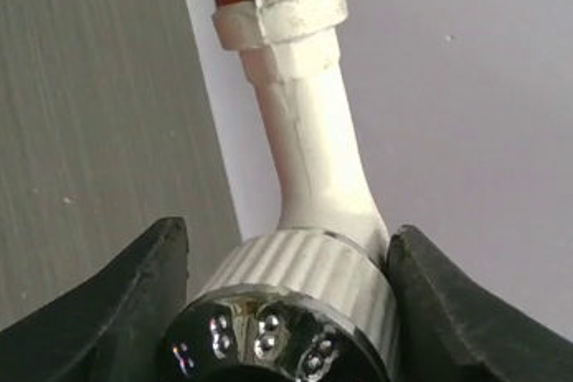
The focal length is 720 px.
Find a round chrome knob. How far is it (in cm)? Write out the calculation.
Pixel: (278, 348)
Edges: (157, 365), (393, 365)
Size in pixels = 393 - 157 = 236 px
Actual size ≈ 3.7 cm
Distance from the camera = focal length · actual size / size in pixels = 720 · 3.7 / 236 = 11.3 cm
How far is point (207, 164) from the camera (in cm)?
66.3
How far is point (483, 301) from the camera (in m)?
0.098
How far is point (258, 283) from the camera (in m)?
0.111
